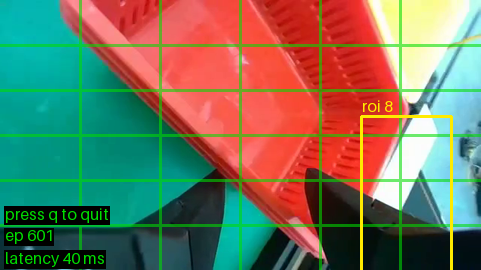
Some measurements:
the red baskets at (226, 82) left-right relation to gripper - left
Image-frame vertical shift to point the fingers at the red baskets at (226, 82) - up
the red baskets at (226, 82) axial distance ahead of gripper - 67 mm
